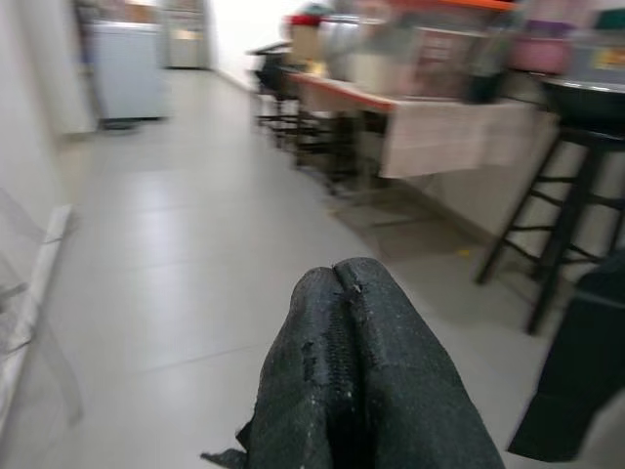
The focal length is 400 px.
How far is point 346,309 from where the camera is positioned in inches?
2.91

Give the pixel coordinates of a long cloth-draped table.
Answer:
[439,137]

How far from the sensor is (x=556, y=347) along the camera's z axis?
27.44 inches

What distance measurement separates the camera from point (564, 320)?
2.218 ft

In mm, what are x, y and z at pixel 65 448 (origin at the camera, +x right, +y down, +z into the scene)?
(-569, 483, 891)

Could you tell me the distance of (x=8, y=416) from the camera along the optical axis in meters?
0.903

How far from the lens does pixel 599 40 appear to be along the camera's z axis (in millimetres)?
1050

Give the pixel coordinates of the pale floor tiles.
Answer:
(196, 245)

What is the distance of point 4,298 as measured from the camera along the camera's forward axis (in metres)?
0.937

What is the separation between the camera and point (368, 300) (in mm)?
74

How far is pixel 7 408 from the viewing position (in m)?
0.903
